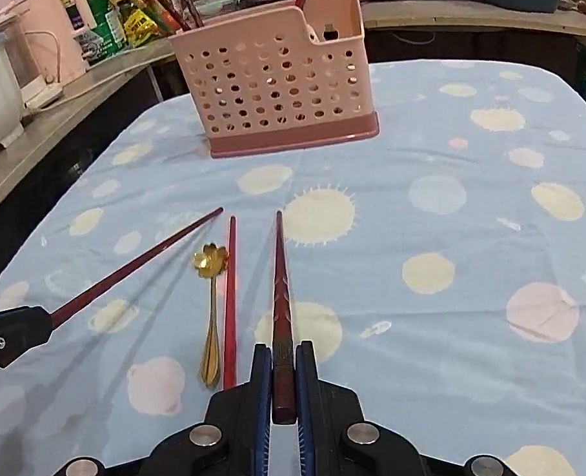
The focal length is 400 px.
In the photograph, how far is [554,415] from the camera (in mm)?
160

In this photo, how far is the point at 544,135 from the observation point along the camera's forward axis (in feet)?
1.130

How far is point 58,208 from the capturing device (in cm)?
44.8

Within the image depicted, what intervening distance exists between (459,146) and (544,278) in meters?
0.171

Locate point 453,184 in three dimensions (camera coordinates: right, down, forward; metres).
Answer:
(0.132, -0.045, 0.310)

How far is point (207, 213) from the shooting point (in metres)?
0.358

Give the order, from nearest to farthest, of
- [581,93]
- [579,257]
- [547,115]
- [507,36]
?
[579,257] < [547,115] < [507,36] < [581,93]

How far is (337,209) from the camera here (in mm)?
320

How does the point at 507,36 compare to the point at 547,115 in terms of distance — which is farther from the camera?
the point at 507,36

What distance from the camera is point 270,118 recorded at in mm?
396

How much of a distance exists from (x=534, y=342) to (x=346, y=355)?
11.2cm

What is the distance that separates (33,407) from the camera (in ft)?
0.757

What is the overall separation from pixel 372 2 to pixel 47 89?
29.82 inches

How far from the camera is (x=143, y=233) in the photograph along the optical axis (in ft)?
1.176

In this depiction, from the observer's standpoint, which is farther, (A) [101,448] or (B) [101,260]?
(B) [101,260]

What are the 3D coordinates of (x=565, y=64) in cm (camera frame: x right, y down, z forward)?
(66.2, -43.2, 74.3)

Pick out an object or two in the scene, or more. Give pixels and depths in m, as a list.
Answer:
- pink perforated utensil holder (275,83): 0.370 m
- bright red chopstick (230,303): 0.269 m

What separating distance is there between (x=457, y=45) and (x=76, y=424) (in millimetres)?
956
